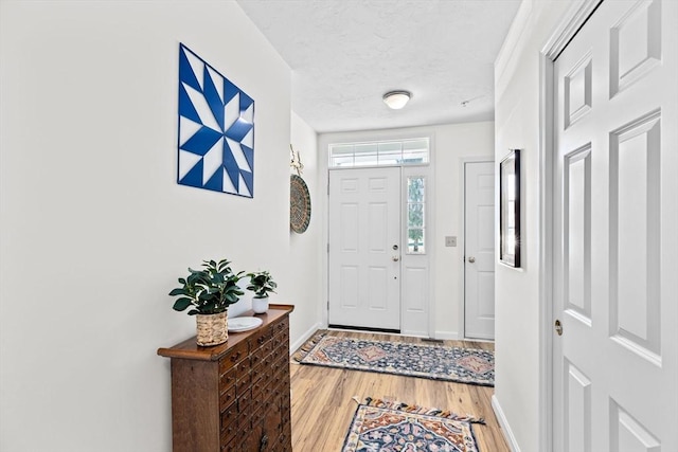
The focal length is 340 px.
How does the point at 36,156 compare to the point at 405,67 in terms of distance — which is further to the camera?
the point at 405,67

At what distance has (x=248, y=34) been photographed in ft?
6.47

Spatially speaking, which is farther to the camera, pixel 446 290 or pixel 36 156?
pixel 446 290

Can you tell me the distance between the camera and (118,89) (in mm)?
1124

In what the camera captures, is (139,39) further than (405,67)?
No

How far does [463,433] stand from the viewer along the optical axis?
214cm

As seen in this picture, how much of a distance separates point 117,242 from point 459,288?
3.61 meters

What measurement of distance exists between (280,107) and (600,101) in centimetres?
188

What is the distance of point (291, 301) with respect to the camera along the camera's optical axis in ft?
11.1

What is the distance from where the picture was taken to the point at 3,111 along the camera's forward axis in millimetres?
815

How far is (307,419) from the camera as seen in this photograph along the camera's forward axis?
2314 mm

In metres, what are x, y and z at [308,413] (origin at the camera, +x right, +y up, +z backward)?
(-0.22, -1.34, -2.39)

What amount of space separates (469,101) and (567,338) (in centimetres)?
256

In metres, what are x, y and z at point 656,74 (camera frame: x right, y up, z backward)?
(0.78, 0.37, -0.82)

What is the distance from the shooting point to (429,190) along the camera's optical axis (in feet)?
13.2

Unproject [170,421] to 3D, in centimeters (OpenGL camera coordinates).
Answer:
(-66, -77, -131)

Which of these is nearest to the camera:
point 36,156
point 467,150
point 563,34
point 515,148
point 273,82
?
point 36,156

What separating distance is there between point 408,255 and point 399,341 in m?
1.01

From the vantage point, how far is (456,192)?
155 inches

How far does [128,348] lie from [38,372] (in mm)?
276

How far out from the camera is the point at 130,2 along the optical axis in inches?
46.1

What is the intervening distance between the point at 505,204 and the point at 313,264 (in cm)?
254

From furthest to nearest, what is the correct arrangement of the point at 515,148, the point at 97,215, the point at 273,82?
1. the point at 273,82
2. the point at 515,148
3. the point at 97,215
